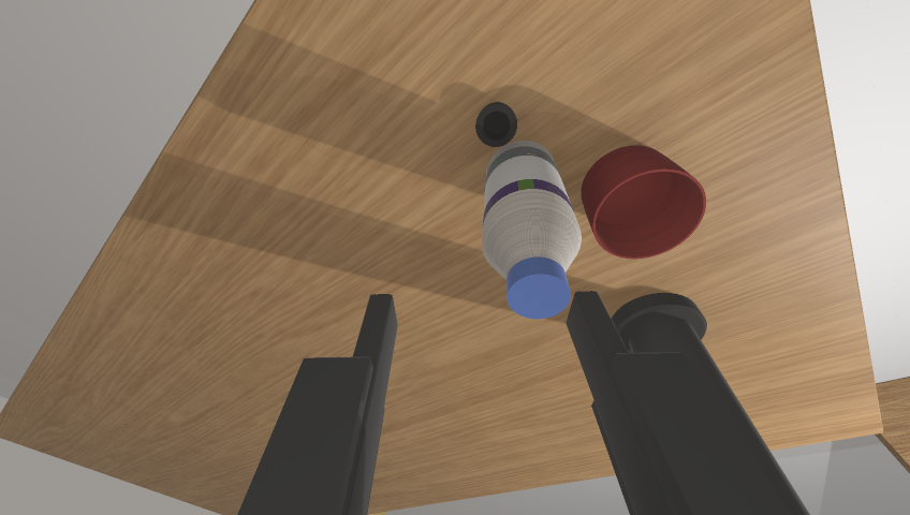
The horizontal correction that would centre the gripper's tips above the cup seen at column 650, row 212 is 118 mm.
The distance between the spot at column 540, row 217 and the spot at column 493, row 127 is 113 mm.
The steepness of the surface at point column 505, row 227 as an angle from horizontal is 62°.
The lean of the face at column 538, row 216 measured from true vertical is 28°.
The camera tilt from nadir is 38°.
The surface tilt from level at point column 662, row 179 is 0°.
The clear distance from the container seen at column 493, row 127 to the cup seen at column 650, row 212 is 70 mm.
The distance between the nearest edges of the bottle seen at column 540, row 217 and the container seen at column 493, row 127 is 5 mm.
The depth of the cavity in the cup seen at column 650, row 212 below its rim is 47 mm.
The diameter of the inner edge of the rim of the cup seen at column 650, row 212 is 69 mm.
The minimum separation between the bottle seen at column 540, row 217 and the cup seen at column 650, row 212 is 22 mm.
